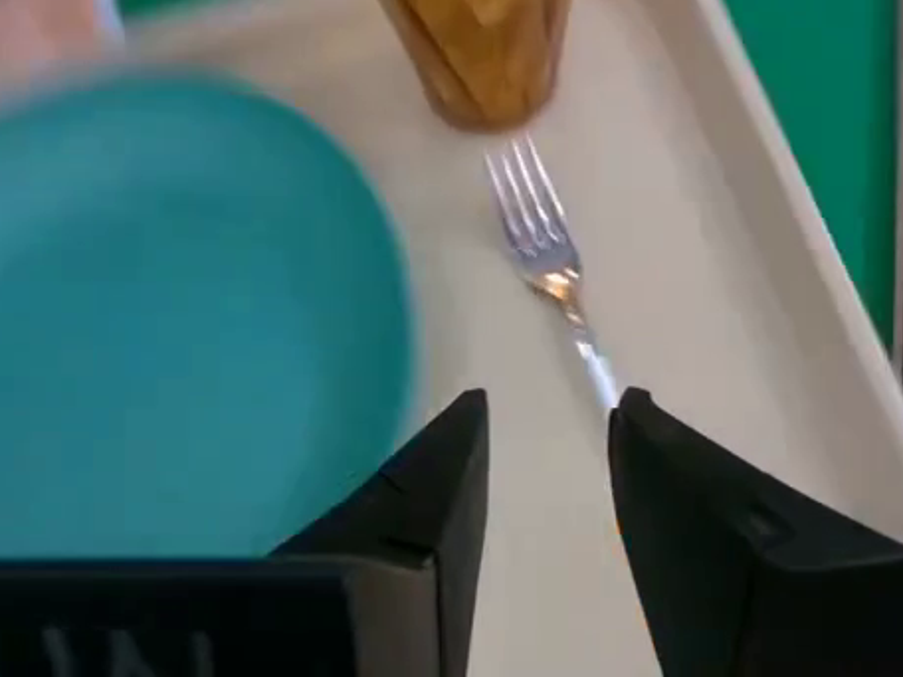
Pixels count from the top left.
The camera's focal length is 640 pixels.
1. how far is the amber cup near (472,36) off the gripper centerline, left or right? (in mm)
22mm left
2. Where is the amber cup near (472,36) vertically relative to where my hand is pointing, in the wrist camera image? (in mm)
69mm up
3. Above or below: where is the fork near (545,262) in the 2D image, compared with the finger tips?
above
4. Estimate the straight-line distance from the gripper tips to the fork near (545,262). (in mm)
162mm
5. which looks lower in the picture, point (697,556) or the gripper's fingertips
point (697,556)
